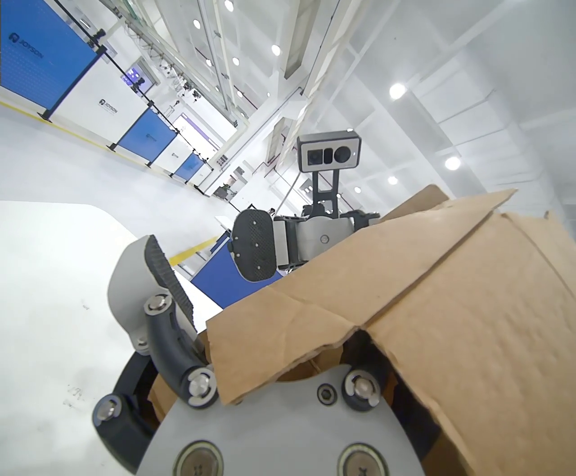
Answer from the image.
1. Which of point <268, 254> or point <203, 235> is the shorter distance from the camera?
Point <268, 254>
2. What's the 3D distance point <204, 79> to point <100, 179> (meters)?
About 4.92 metres
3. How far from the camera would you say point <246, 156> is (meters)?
About 5.86 metres
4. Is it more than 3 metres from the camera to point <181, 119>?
Yes
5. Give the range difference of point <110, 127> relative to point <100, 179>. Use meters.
About 0.85 metres
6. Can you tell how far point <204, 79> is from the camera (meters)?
About 5.65 metres
